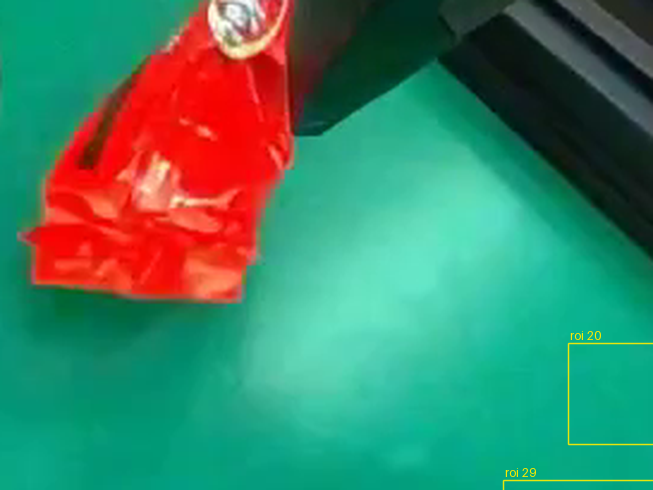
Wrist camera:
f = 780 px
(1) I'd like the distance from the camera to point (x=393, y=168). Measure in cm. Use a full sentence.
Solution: Seen from the camera, point (x=393, y=168) lies at a depth of 14.1 cm.
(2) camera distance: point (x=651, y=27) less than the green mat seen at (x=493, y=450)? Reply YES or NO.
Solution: NO
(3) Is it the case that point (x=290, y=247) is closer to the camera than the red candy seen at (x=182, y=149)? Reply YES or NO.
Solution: NO
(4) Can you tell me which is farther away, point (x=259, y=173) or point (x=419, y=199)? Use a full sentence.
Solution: Of point (x=259, y=173) and point (x=419, y=199), the more remote from the camera is point (x=419, y=199).
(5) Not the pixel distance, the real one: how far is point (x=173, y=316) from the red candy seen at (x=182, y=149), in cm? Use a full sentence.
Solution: The vector from point (x=173, y=316) to the red candy seen at (x=182, y=149) has a length of 2.5 cm.
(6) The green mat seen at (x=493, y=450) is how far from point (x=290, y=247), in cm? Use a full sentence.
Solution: In the real scene, point (x=290, y=247) and the green mat seen at (x=493, y=450) are separated by 4.2 cm, point to point.
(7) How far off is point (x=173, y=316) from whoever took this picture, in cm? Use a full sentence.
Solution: In this image, the depth of point (x=173, y=316) is roughly 11.1 cm.
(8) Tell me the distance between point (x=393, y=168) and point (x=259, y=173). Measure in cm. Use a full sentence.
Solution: The estimated distance from point (x=259, y=173) to point (x=393, y=168) is 4.2 cm.
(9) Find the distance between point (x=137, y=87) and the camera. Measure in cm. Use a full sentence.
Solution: From the viewpoint of this photo, point (x=137, y=87) is 10.2 cm away.
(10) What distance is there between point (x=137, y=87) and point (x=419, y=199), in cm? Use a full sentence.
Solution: Measured in 3D, the distance from point (x=137, y=87) to point (x=419, y=199) is 5.7 cm.
